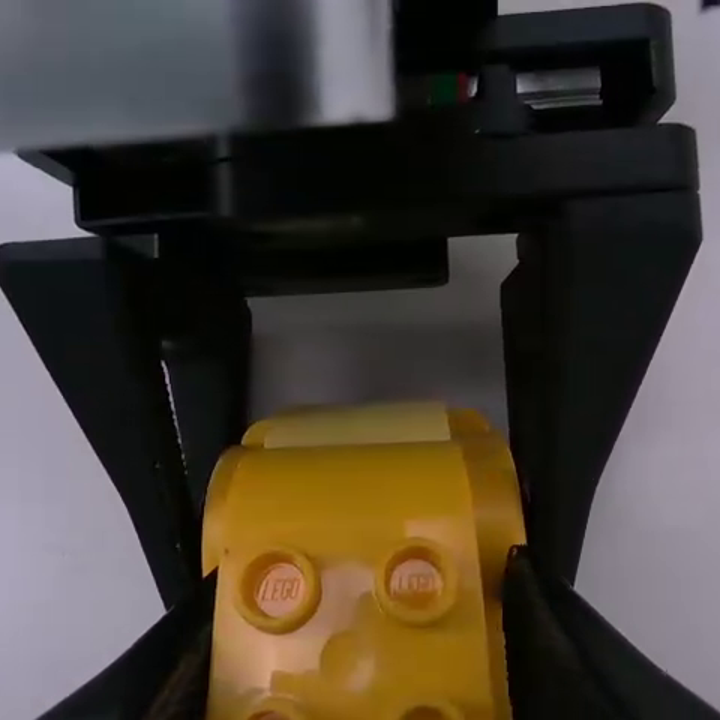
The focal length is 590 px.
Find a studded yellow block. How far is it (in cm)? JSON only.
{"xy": [363, 525], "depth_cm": 7.6}
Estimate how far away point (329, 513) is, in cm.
7.8
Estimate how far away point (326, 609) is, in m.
0.072
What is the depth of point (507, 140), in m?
0.080
